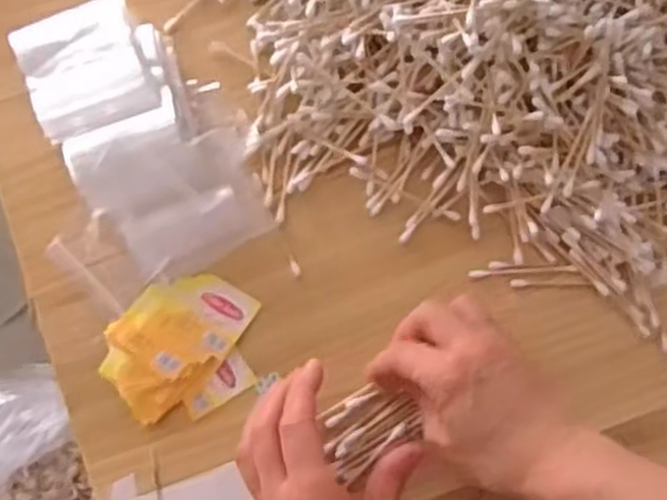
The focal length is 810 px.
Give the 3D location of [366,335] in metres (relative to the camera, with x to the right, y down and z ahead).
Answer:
(0.020, 0.050, 0.474)

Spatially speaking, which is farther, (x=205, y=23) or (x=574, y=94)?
(x=205, y=23)

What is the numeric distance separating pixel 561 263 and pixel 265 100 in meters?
0.201

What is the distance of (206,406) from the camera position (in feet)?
1.535

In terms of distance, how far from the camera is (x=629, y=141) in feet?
1.545

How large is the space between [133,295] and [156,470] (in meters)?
0.101

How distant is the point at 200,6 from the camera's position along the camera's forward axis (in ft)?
1.756

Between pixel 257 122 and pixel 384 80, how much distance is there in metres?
0.080

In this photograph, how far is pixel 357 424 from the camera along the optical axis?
1.504 feet

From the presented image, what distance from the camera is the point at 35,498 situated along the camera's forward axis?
816mm

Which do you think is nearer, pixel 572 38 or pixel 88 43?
pixel 572 38

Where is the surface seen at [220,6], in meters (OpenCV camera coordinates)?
(-0.066, -0.147, 0.535)

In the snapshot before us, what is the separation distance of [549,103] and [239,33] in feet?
0.641

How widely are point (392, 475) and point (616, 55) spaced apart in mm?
267

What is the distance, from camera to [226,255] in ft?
1.599

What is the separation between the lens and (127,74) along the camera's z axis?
497 mm

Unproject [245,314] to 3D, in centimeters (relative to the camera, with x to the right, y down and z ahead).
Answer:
(-4.9, 3.8, 47.8)

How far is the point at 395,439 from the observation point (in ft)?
1.470

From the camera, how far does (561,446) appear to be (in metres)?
0.379

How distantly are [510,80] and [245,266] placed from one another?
0.185 meters
